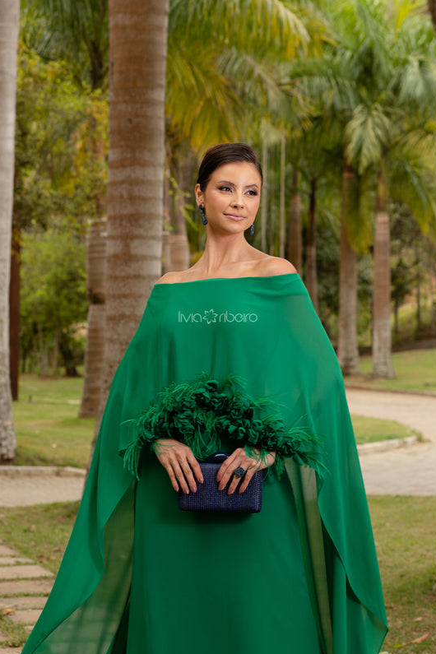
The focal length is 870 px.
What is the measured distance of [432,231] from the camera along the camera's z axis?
102 feet

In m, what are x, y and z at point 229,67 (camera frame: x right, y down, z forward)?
(0.22, -4.67, 15.55)

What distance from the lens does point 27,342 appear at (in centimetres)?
3651

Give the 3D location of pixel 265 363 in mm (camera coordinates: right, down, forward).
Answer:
(153, 117, 2810)

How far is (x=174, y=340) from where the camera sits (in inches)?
113

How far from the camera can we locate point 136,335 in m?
3.06

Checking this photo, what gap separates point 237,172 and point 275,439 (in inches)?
35.7

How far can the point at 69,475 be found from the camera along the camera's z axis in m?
10.4

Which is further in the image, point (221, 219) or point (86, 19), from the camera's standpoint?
point (86, 19)

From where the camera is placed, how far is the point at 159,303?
2976 mm

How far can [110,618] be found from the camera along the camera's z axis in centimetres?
302

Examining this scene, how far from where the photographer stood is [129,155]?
6.72m

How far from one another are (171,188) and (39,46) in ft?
14.9

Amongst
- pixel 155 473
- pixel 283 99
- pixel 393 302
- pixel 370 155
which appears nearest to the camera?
pixel 155 473

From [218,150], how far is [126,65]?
4.12 metres

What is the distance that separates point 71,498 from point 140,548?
628cm

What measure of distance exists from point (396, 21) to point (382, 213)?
593cm

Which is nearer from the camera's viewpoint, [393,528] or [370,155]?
[393,528]

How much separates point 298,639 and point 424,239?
38.0 m

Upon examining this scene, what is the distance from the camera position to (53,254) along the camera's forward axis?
29.1 metres

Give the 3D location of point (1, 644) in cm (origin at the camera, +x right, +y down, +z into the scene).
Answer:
(-105, 153, 420)

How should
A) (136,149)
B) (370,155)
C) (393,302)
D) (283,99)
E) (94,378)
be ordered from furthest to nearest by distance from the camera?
1. (393,302)
2. (370,155)
3. (283,99)
4. (94,378)
5. (136,149)

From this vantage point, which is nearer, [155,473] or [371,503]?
[155,473]
